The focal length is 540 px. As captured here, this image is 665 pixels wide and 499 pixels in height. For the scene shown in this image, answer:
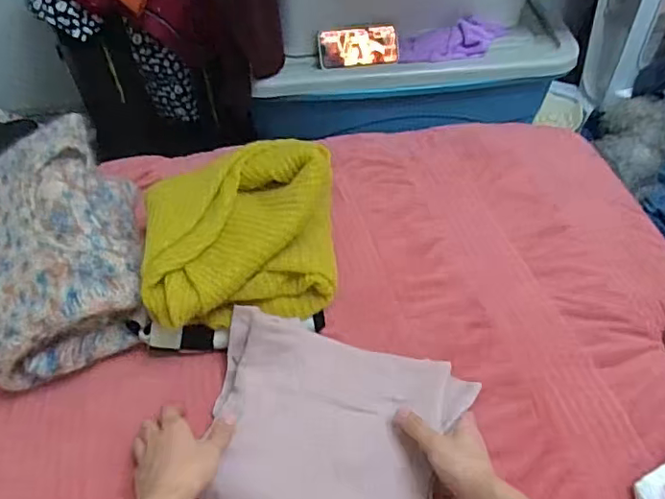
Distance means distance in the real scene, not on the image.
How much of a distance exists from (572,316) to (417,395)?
0.241m

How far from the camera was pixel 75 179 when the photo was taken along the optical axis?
66.8 cm

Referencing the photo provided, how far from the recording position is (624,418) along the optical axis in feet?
1.932

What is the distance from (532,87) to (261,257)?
0.814 metres

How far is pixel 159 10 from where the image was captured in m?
1.049

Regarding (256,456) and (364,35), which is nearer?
(256,456)

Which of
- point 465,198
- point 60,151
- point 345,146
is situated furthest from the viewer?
point 345,146

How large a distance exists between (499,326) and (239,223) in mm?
338

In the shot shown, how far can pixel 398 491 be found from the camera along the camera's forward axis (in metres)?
0.522

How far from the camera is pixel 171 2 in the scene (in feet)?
3.434

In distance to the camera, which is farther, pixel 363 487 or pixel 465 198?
pixel 465 198

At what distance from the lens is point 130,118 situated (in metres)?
1.218

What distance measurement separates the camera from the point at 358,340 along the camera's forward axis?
2.153 feet

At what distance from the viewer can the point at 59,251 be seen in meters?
0.597

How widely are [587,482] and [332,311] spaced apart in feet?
1.082

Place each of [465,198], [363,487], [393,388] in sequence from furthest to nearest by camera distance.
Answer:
[465,198] → [393,388] → [363,487]

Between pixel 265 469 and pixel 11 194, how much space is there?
0.445m

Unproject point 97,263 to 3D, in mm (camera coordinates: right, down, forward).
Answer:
(-253, 15, 585)

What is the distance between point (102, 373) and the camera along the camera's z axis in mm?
622

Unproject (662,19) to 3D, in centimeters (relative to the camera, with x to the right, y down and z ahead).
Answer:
(81.6, -56.8, 134.1)

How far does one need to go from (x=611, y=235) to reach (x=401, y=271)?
1.032ft

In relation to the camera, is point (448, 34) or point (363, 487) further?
point (448, 34)

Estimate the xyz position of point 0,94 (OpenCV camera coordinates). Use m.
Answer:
(-0.987, -0.461, 1.615)
